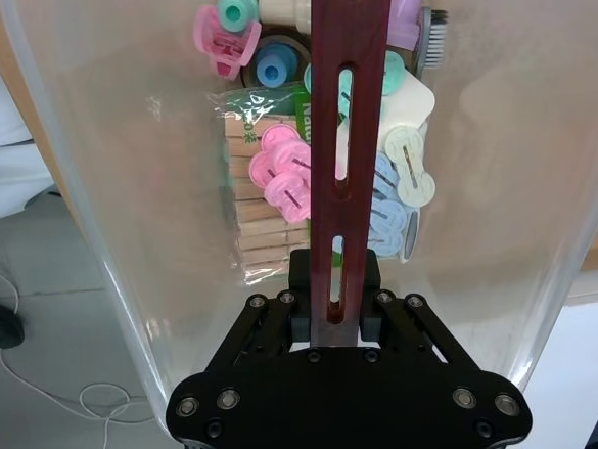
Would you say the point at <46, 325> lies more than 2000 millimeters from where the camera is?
No.
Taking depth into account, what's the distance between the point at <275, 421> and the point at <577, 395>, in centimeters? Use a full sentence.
In the real scene, the point at <275, 421> and the point at <577, 395> are separated by 52.6 centimeters, point to point.
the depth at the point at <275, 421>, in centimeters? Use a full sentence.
From the lens, the point at <275, 421> is about 10.4 centimeters away.
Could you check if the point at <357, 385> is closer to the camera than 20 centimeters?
Yes.
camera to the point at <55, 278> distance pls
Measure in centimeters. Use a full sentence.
The distance between the lens and the point at <55, 278> is 95.4 centimeters.
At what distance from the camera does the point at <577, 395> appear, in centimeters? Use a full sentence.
From where the picture was taken, the point at <577, 395> is about 47.5 centimeters away.
